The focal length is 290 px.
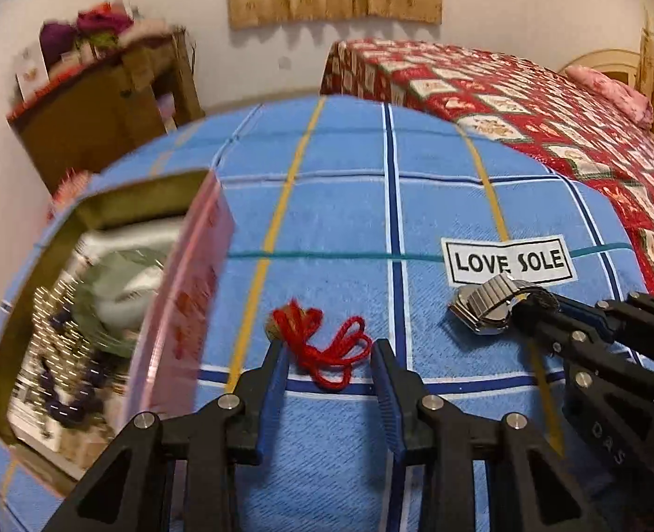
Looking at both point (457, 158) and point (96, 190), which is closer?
point (457, 158)

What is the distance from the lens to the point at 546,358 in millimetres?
114

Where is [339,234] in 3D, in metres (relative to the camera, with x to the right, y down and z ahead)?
(0.008, -0.020, 0.179)

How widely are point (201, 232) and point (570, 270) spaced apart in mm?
225

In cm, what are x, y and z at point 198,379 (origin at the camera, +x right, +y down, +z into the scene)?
(-6.4, 5.6, 12.5)

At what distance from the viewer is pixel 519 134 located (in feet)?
0.977

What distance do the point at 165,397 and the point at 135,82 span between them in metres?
1.161

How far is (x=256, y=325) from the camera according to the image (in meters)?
0.144

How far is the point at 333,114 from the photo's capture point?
0.939 ft

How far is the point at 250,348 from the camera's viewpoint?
0.135 m

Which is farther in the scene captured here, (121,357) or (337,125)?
(337,125)

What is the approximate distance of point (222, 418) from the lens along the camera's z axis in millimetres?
67

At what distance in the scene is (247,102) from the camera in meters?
1.859

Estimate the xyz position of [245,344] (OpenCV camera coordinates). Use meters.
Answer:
(-0.041, 0.039, 0.137)

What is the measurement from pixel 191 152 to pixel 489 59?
1.270 meters

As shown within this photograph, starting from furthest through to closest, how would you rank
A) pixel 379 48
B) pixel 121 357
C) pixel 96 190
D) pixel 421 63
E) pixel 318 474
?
1. pixel 379 48
2. pixel 421 63
3. pixel 96 190
4. pixel 121 357
5. pixel 318 474

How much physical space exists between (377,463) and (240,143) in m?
0.283

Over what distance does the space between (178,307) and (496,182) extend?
0.762ft

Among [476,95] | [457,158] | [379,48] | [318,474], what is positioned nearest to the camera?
[318,474]

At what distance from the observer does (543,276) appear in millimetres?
144

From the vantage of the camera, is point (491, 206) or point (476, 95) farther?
point (476, 95)

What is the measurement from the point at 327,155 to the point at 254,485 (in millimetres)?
235

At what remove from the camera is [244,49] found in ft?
4.975
